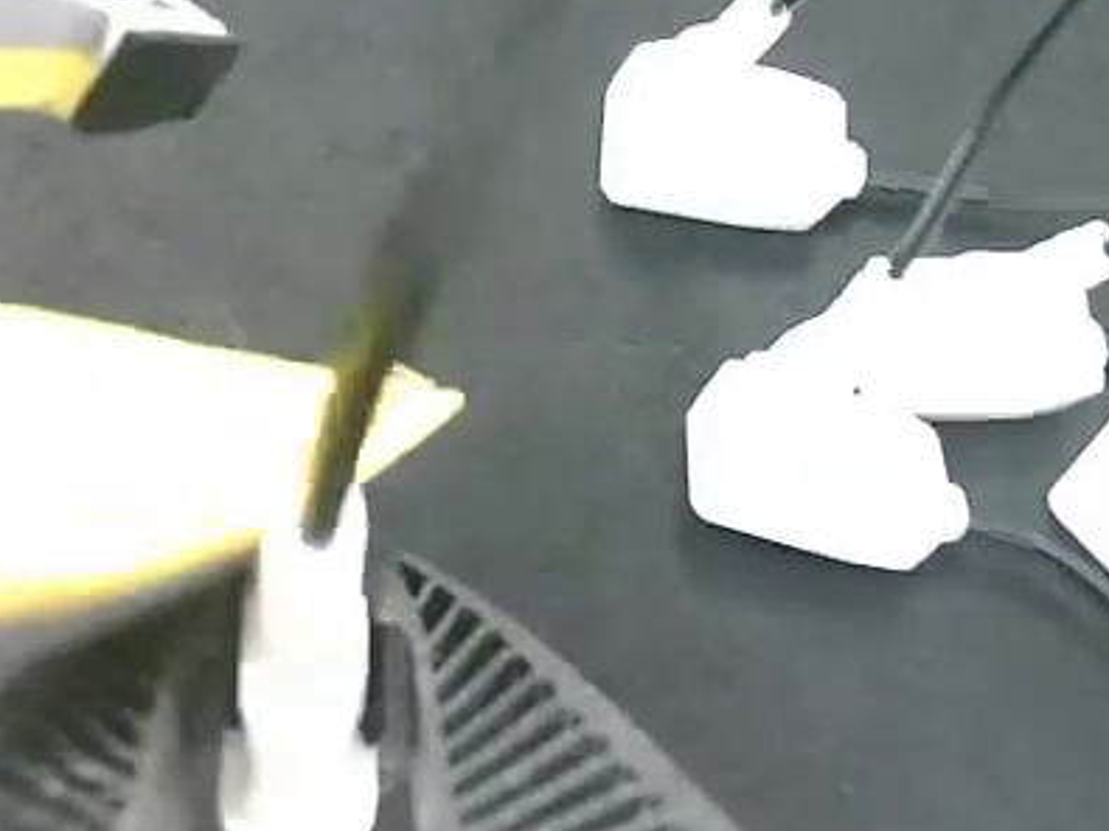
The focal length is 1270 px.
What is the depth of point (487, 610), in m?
0.12
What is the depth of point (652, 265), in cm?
27.7
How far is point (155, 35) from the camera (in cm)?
12.1
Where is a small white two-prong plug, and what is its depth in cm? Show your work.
Pixel: (299, 731)
Opposite edges: (237, 678), (369, 672)
Apparent span = sqrt((369 - 237)**2 + (678 - 672)**2) = 132 px
Real span ~ 1.2 cm
Depth = focal length * real span / apparent span = 1270 * 1.2 / 132 = 11.5 cm
